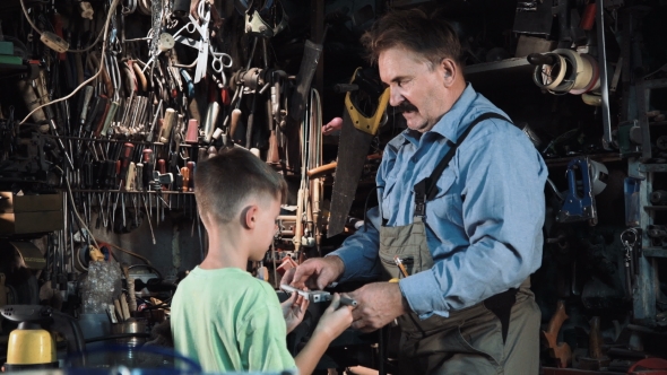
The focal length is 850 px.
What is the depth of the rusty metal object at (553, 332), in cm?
368.0
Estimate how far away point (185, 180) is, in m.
4.289
